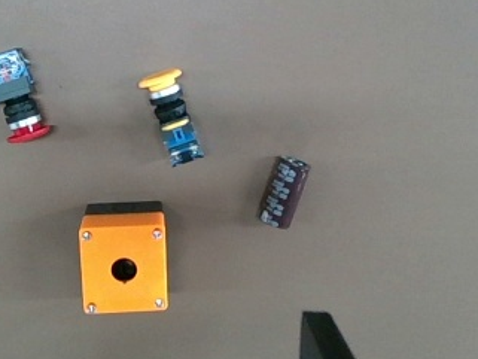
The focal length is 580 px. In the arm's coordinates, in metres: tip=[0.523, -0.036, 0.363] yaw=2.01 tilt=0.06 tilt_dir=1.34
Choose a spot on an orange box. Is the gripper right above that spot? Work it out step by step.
Orange box: at (122, 236)
Spot straight below the gripper: (140, 119)
Error right in the picture ≈ -0.015 m
Error up in the picture ≈ -0.089 m
Picture right, in the arm's axes = (cos(yaw), sin(yaw)) = (cos(2.01), sin(2.01)) = (-0.425, 0.905)
Picture up, in the arm's axes = (-sin(yaw), cos(yaw)) = (-0.905, -0.425)
Move = error right × picture right + error up × picture up = -0.015 × (-0.425, 0.905) + (-0.089) × (-0.905, -0.425) = (0.087, 0.024) m
Goal = tip + move = (0.523, -0.036) + (0.087, 0.024) = (0.610, -0.012) m
Length of the move = √(0.087² + 0.024²) = 0.090 m
Lined up (within 0.02 m)? 0.090 ≥ 0.02, so no
